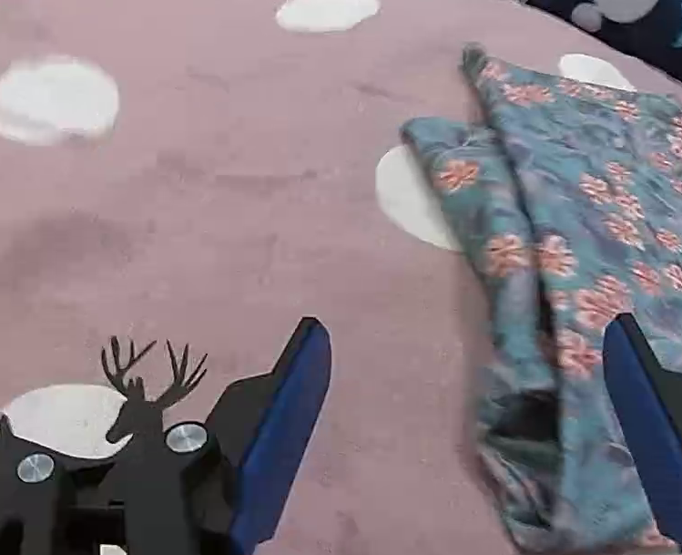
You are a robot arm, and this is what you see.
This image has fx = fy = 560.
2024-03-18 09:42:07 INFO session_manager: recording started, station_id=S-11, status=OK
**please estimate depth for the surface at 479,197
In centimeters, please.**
Its depth is about 21.6 cm.

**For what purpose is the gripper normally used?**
It is normally used to grasp and hold objects.

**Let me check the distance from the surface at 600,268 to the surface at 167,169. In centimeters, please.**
It comes to 18.0 cm.

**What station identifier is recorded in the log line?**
S-11

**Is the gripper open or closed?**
The gripper is open.

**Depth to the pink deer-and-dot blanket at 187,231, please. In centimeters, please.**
Depth: 20.9 cm.

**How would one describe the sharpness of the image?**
Somewhat soft and blurry.

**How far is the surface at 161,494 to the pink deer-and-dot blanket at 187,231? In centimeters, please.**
It comes to 14.6 cm.

